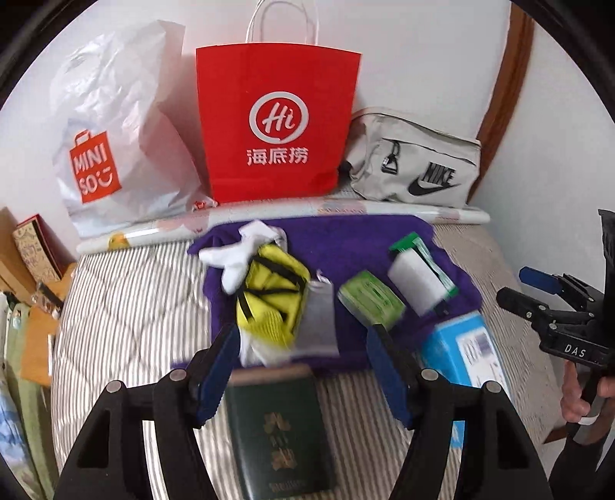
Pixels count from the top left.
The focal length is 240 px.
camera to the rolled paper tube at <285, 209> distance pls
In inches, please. Somewhere near 13.7 inches.
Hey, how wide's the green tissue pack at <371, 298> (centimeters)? I'd estimate 7.8 centimeters.
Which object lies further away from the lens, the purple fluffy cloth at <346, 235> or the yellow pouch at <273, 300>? The purple fluffy cloth is the farther one.
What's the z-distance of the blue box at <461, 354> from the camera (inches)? 8.3 inches from the camera.
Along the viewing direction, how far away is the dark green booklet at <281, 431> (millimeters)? Looks like 154 millimeters.
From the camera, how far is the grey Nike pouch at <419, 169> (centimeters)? Approximately 37.8 centimeters.
